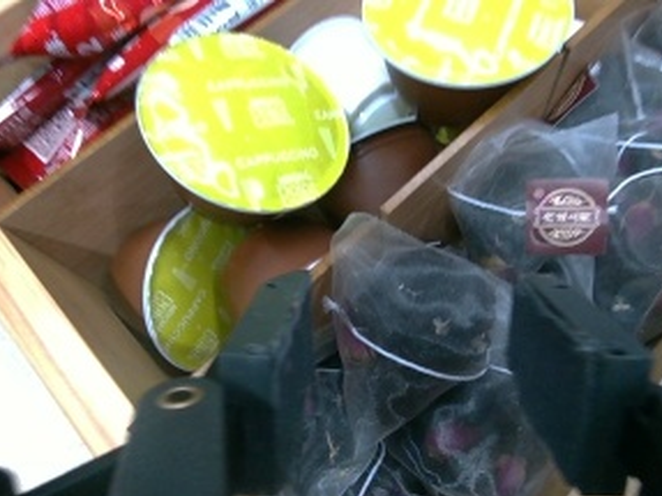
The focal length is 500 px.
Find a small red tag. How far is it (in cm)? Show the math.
Location: (568, 218)
Opposite edges: (527, 216), (607, 216)
Span in pixels = 607 − 527 = 80 px
Physical span ≈ 2.0 cm
Distance from the camera = focal length × physical span / span in pixels = 500 × 2.0 / 80 = 12.5 cm
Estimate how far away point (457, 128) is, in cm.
14.2
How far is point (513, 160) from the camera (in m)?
0.13
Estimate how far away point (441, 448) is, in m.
0.12
